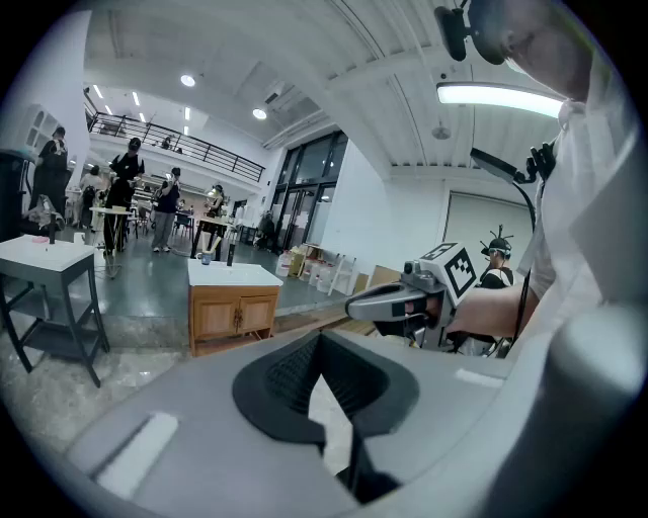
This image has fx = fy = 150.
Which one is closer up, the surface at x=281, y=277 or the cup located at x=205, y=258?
the cup located at x=205, y=258
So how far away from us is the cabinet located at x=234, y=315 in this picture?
about 0.89 metres
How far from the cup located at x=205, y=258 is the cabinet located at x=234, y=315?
about 0.45 metres
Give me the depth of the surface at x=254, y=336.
about 1.32 metres
